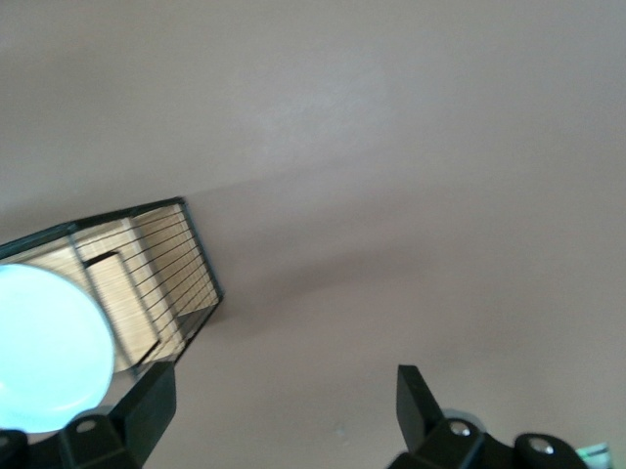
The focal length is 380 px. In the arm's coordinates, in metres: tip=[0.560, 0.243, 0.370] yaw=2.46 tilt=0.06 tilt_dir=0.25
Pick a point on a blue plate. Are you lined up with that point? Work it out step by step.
Blue plate: pixel (57, 349)
Spot straight below the gripper: (315, 233)
Error right in the picture ≈ -0.272 m
Error up in the picture ≈ -0.097 m
Picture right, in the arm's axes = (cos(yaw), sin(yaw)) = (cos(2.46), sin(2.46)) = (-0.777, 0.630)
Picture up, in the arm's axes = (-sin(yaw), cos(yaw)) = (-0.630, -0.777)
Move = error right * picture right + error up * picture up = -0.272 * (-0.777, 0.630) + (-0.097) * (-0.630, -0.777) = (0.272, -0.096) m
New position = tip + move = (0.560, 0.243) + (0.272, -0.096) = (0.832, 0.147) m
Length of the move = sqrt(0.272^2 + (-0.096)^2) = 0.288 m
Lined up (within 0.02 m)? 0.288 >= 0.02, so no
